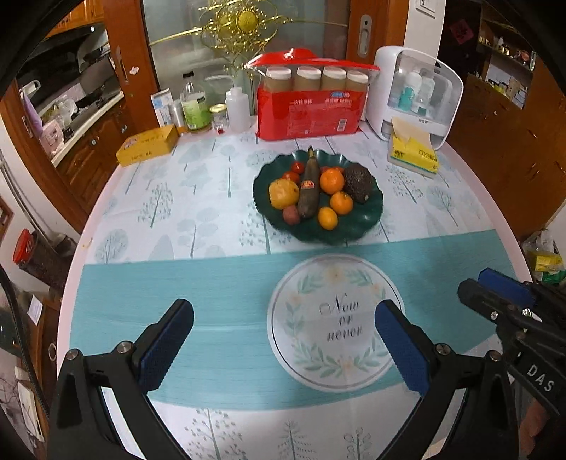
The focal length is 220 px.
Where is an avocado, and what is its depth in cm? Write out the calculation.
Position in the image: (358, 184)
Opposite edges: (344, 168), (371, 195)
Span in pixels = sqrt((371 - 344)**2 + (195 - 168)**2) = 38 px
Real span ~ 6.8 cm
Distance from the camera = focal length * real span / span in pixels = 220 * 6.8 / 38 = 39.4 cm
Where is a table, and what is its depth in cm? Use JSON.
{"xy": [212, 275], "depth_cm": 31.9}
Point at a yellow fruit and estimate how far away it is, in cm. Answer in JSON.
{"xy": [283, 194], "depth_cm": 34.8}
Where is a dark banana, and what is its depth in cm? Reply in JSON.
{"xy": [310, 191], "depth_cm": 36.0}
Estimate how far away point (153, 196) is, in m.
0.420
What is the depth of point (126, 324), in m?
0.267
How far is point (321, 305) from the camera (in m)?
0.294
